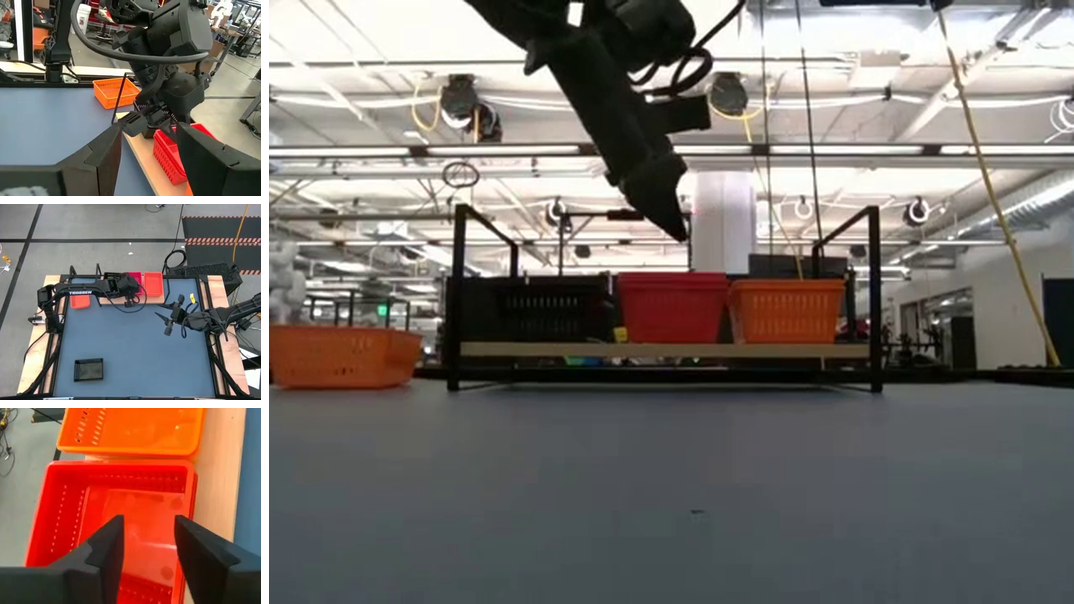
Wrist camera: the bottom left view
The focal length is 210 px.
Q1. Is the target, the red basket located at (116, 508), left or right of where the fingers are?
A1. Left

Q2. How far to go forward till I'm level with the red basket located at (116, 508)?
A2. 11 centimeters

